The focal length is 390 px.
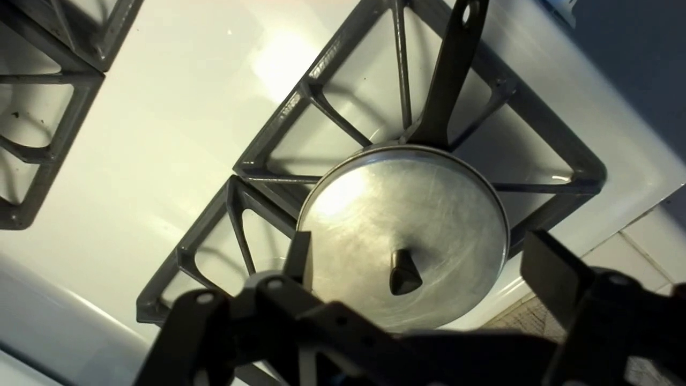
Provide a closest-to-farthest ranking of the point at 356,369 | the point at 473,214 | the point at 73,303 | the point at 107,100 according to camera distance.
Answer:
the point at 356,369
the point at 473,214
the point at 107,100
the point at 73,303

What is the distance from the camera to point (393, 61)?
354 millimetres

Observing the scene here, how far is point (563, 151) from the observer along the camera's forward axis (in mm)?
340

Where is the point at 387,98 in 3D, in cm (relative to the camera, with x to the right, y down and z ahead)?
(3.9, -9.1, 36.9)

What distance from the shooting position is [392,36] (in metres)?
0.345

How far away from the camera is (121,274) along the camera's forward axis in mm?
482

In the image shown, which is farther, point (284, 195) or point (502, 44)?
point (284, 195)

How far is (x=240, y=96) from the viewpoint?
0.375 meters

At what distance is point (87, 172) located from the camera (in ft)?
1.405

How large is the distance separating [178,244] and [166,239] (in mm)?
26

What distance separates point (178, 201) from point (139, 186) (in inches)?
1.73

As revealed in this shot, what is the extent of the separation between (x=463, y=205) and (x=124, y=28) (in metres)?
0.334

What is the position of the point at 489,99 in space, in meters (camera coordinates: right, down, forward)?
(0.117, -0.079, 0.321)

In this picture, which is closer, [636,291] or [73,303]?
[636,291]

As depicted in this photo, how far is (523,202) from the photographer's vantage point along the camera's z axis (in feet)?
1.260

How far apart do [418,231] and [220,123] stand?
227 millimetres

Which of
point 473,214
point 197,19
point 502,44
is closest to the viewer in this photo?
point 473,214

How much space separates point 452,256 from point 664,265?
0.237 meters

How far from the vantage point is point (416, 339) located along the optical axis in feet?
0.315

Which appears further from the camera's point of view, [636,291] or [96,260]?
[96,260]

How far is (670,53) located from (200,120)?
0.428 metres

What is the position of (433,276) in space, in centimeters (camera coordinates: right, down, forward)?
(6.7, 6.1, 30.0)

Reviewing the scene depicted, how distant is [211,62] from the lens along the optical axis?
36.4 cm
